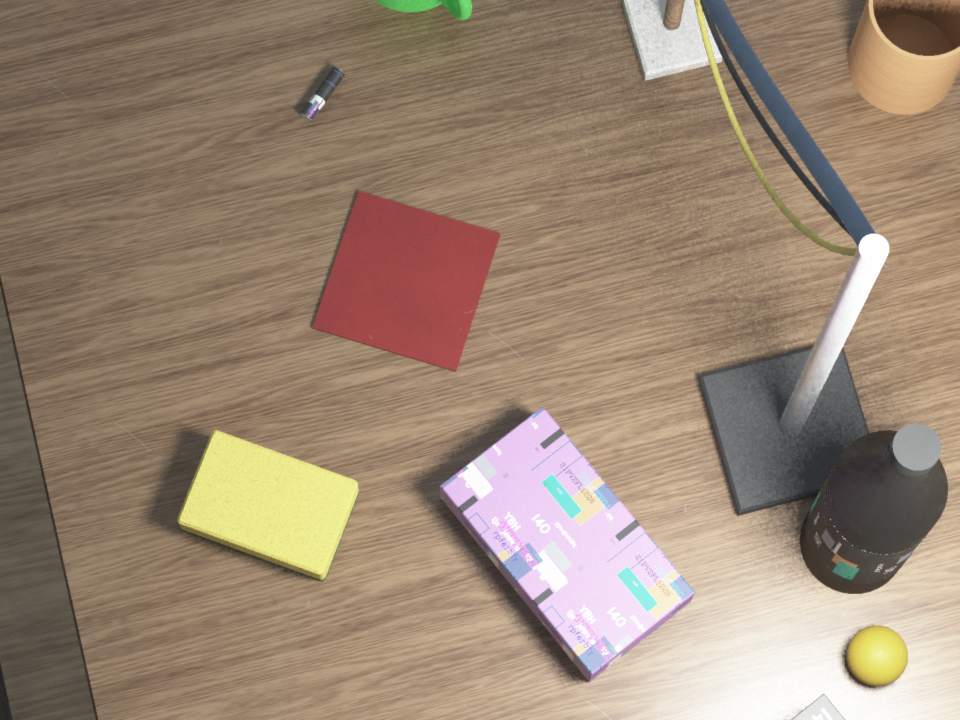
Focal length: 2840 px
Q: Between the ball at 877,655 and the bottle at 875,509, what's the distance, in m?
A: 0.19 metres.
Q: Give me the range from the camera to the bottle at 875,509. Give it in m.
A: 1.82 metres.
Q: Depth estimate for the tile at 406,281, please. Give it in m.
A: 2.08 metres.
